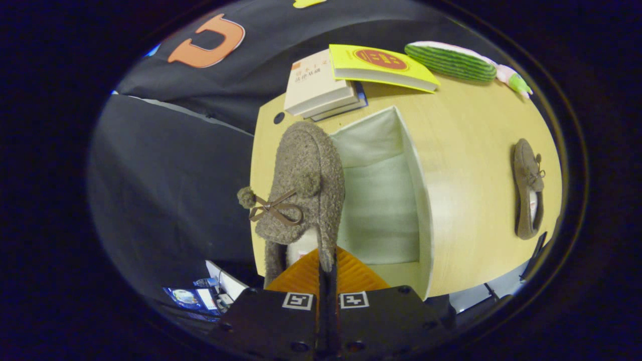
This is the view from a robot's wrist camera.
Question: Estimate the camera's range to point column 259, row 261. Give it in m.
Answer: Close to 0.480 m.

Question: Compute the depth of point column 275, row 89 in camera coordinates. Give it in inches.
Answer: Its depth is about 23.4 in.

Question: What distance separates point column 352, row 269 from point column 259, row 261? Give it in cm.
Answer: I'd say 50.8 cm.

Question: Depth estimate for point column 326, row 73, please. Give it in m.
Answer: About 0.319 m.

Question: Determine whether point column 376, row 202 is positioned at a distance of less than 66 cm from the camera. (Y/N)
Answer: Y

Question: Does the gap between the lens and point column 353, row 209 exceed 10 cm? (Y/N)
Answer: Y

